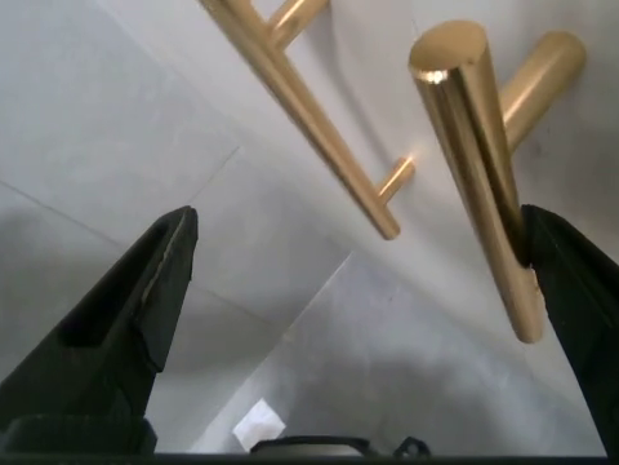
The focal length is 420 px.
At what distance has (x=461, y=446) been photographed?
0.647 meters

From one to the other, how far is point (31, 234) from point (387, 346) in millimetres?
580

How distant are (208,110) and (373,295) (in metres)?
0.457

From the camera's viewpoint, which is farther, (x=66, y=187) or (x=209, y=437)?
(x=209, y=437)

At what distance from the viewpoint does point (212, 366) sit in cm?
83.7

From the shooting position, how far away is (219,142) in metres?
0.607

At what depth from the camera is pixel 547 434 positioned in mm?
590

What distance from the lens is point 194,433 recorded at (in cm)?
91.0

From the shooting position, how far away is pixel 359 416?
2.406 feet

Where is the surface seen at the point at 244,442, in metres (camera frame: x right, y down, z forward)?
(-0.131, 0.424, 0.849)

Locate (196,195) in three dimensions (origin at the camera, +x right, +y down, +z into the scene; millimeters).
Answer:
(-167, -54, 627)

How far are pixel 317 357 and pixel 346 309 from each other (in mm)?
109

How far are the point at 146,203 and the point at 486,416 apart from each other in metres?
0.603

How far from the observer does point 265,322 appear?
837 millimetres

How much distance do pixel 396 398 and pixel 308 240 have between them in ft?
1.045

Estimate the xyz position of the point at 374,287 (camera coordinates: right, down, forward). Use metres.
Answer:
(0.128, 0.108, 0.821)

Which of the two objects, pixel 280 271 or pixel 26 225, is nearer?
pixel 26 225

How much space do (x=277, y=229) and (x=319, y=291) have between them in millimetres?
201

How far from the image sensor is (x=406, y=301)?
0.774 meters

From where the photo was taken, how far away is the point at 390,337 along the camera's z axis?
30.04 inches
